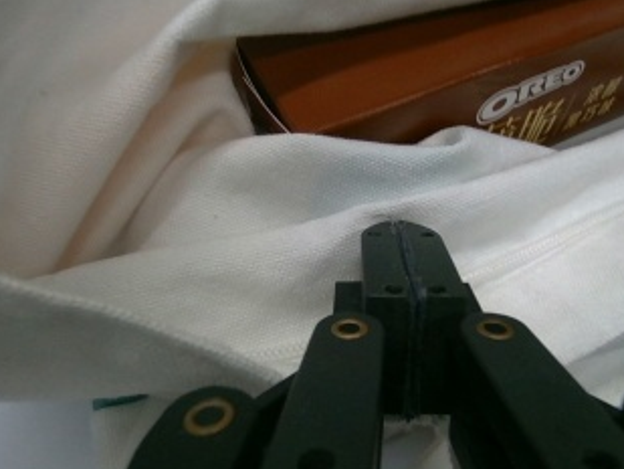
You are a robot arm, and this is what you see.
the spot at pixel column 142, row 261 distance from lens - 91 mm.
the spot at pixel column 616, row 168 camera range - 121 mm.
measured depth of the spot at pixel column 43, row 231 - 104 mm.
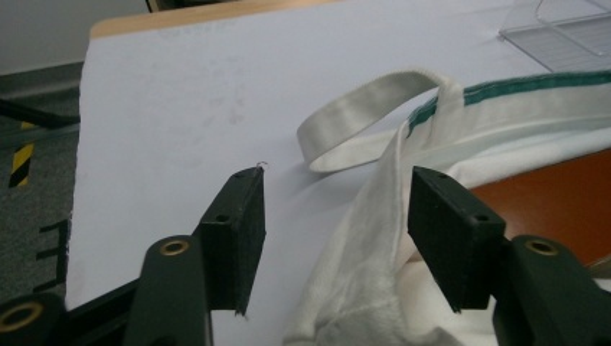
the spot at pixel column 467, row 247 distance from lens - 71 mm.
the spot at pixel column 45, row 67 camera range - 1202 mm.
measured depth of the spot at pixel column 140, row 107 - 271 mm.
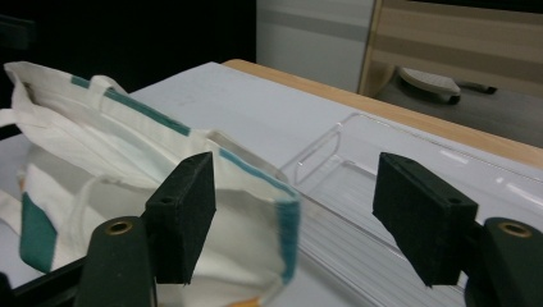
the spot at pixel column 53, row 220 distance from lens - 266 mm.
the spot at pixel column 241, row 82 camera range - 587 mm.
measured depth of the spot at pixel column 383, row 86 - 1831 mm.
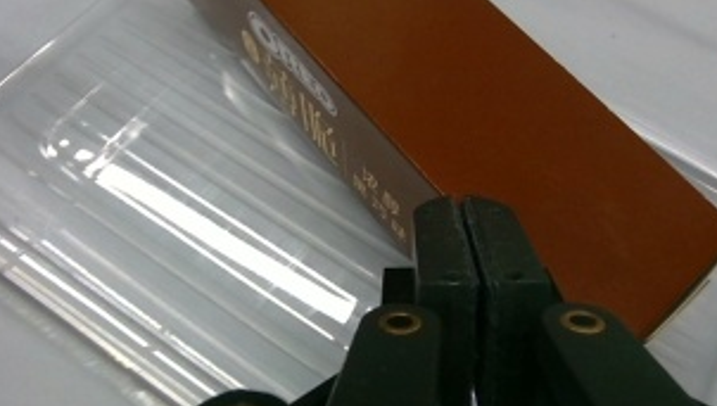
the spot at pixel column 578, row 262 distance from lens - 92 mm.
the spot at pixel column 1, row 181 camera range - 177 mm.
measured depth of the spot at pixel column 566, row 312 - 69 mm.
